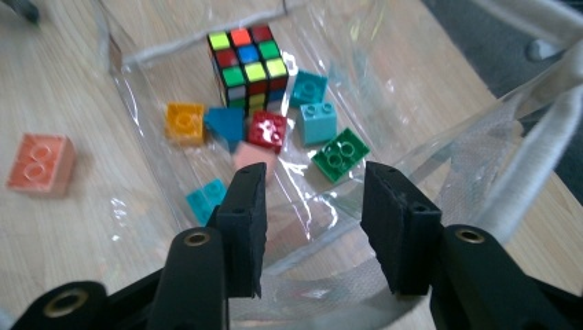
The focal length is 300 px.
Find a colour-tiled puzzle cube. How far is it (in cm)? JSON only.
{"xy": [249, 65], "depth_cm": 24.5}
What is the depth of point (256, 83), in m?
0.243
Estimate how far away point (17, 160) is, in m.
0.229
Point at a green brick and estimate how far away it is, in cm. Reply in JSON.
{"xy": [340, 154], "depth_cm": 27.3}
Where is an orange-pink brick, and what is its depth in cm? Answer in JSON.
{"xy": [43, 164], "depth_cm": 23.1}
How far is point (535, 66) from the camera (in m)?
1.276
